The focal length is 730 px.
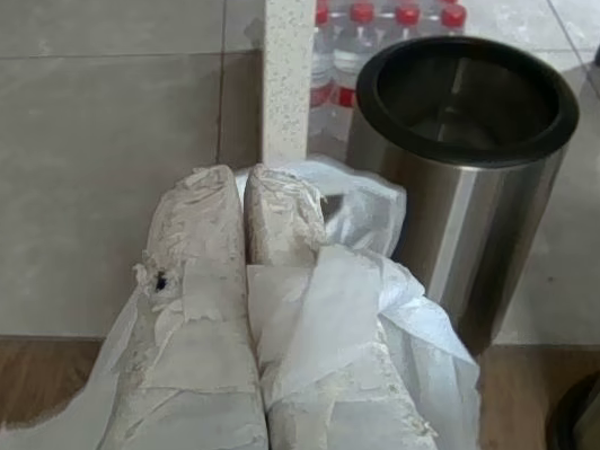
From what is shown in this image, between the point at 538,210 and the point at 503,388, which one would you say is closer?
the point at 538,210

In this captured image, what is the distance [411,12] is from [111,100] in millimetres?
501

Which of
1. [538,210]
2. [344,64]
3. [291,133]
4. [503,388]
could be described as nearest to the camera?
[291,133]

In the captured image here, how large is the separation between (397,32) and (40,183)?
557 mm

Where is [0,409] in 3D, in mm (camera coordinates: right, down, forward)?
(-347, 215, 800)

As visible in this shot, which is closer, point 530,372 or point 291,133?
point 291,133

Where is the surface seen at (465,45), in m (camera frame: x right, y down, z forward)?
(0.166, -0.186, 0.800)

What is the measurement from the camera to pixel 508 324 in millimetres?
950

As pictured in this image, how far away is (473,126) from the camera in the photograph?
83.5 centimetres

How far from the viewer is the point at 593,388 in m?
0.828

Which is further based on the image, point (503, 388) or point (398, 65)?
point (503, 388)

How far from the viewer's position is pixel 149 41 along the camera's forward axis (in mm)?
1328

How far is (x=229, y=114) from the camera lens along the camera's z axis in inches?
46.77

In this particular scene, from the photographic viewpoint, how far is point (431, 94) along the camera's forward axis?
2.709 ft

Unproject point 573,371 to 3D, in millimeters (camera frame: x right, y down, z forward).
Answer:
(312, 172, 912)

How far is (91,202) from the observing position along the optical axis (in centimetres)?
103.6

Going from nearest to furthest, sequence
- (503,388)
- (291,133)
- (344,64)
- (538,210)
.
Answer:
1. (291,133)
2. (538,210)
3. (503,388)
4. (344,64)

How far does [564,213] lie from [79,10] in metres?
0.945

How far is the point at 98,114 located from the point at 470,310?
677 millimetres

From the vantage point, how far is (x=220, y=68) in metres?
1.278

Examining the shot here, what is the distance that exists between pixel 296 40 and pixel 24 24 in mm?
943

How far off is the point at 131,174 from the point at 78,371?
347mm

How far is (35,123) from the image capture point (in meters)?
1.153
